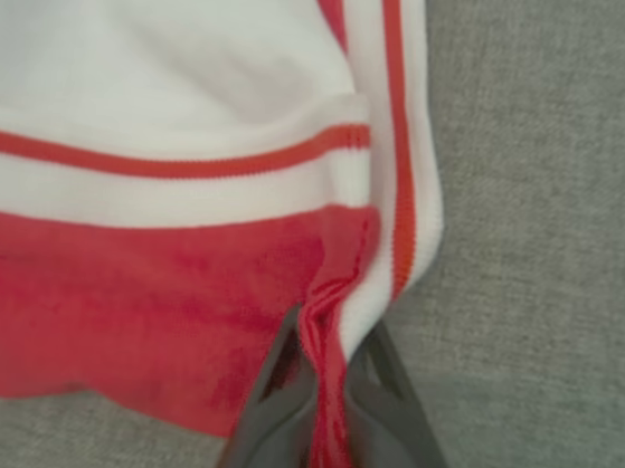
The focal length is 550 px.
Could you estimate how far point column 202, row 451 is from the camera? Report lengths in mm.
That's 95 millimetres.
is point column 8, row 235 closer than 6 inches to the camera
Yes.
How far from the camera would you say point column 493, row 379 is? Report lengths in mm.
Somewhere near 91 millimetres.
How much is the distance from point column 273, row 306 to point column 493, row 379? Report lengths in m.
Estimated: 0.04 metres.
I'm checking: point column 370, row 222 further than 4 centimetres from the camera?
Yes.
